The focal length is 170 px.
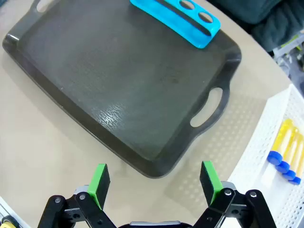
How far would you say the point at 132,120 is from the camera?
0.846 feet

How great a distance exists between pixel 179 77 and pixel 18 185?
0.34 meters

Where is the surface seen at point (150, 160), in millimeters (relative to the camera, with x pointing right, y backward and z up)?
(-2, -253, -65)

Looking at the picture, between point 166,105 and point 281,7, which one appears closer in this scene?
point 166,105

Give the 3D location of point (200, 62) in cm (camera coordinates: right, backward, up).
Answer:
(8.5, -29.0, 9.8)

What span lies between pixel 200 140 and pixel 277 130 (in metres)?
0.13

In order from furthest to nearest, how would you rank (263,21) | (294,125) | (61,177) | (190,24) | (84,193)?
1. (263,21)
2. (294,125)
3. (190,24)
4. (61,177)
5. (84,193)

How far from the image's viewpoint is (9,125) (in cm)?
22.8

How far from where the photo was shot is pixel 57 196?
0.286 feet

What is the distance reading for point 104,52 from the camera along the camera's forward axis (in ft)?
0.87

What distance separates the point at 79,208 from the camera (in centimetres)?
8.4

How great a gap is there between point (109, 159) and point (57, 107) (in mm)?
118

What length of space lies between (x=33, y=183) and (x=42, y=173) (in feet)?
0.09

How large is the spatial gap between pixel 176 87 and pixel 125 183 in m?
0.17

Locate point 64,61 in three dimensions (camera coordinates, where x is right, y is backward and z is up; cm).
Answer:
(-14.8, -25.4, 9.4)

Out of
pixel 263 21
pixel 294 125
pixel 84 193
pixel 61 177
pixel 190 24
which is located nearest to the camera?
pixel 84 193

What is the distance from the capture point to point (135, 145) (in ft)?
0.83

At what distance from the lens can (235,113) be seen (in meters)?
0.29

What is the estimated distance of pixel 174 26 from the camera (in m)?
0.28

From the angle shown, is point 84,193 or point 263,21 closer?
point 84,193

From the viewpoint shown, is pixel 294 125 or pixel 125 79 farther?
pixel 294 125

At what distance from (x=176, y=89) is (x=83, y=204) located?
0.744 feet

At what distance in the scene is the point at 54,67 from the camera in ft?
0.82
